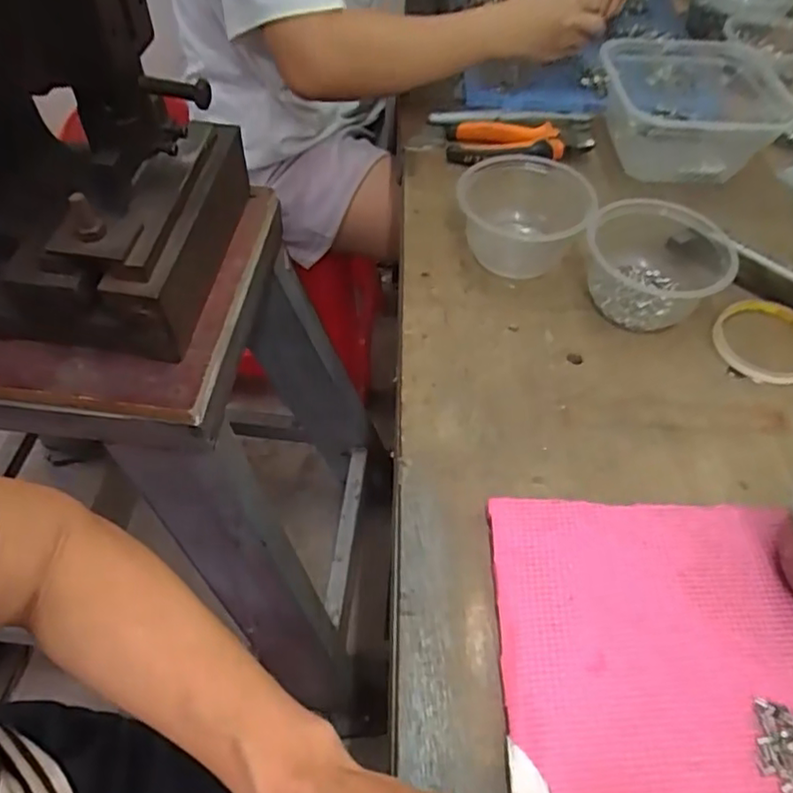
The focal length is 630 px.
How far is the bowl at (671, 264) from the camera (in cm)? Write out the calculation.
Edge pixels: (586, 264), (739, 264)
Physical size across the view ≈ 12.8 cm
Size in the image = 739 - 586 = 153 px
Depth = focal length * physical size / size in the image = 630 * 12.8 / 153 = 52.7 cm
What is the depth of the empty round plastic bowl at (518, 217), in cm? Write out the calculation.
Edge pixels: (457, 203), (597, 203)
Physical size across the view ≈ 12.4 cm
Size in the image = 597 - 457 = 140 px
Depth = focal length * physical size / size in the image = 630 * 12.4 / 140 = 55.8 cm
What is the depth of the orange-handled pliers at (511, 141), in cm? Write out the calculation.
Edge pixels: (449, 143), (595, 143)
Physical size across the view ≈ 15.2 cm
Size in the image = 595 - 449 = 146 px
Depth = focal length * physical size / size in the image = 630 * 15.2 / 146 = 65.6 cm
